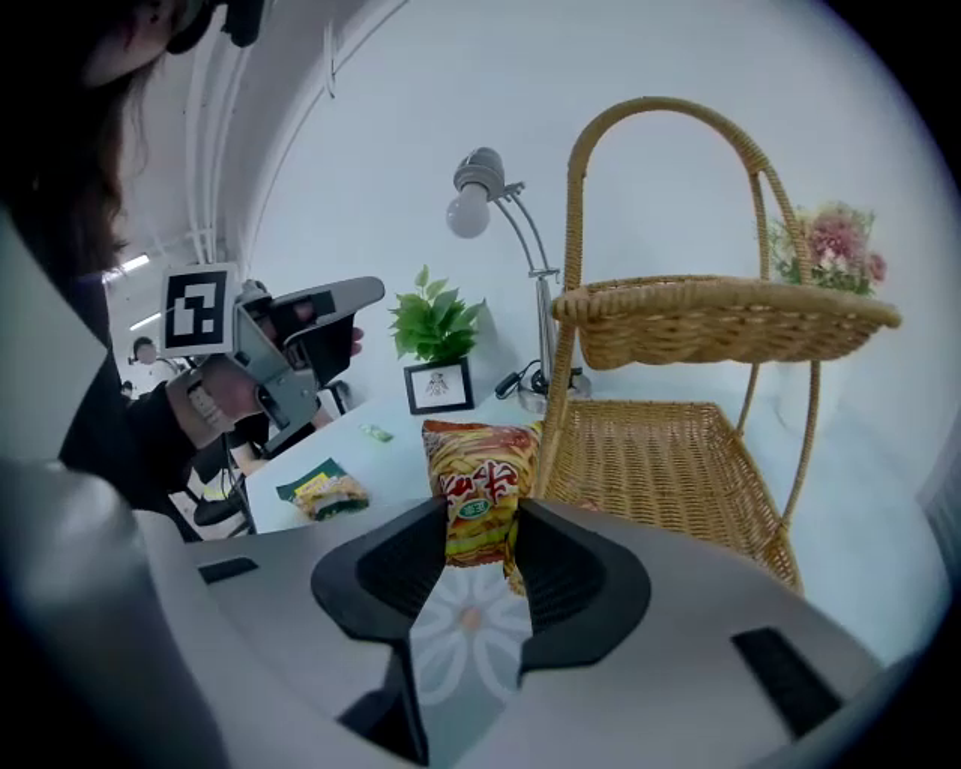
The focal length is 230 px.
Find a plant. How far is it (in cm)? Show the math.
Position in the image: (436, 325)
Edge pixels: (426, 360), (442, 279)
Span in pixels = √((442 - 426)² + (360 - 279)²) = 83 px
True span ≈ 16.0 cm
Depth = focal length × true span / span in pixels = 230 × 16.0 / 83 = 44.3 cm
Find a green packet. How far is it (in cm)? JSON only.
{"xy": [325, 493], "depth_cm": 26.0}
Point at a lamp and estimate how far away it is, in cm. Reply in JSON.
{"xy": [478, 177], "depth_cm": 19.4}
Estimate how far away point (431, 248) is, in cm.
54.5
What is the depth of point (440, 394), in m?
0.489
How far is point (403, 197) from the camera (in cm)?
51.0
